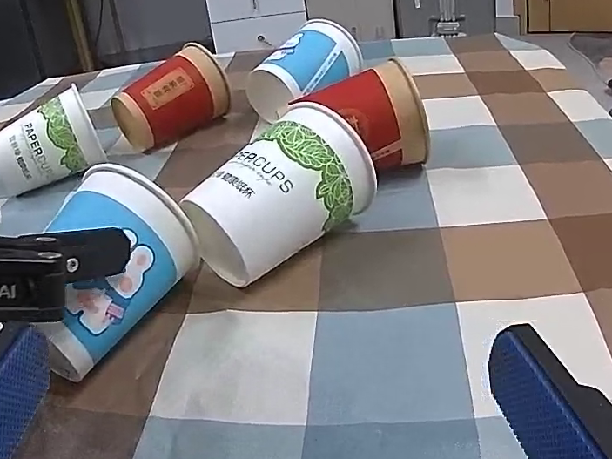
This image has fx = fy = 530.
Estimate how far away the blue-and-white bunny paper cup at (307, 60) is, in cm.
49.5
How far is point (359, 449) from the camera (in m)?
0.188
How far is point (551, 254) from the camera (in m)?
0.265
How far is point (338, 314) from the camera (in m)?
0.255
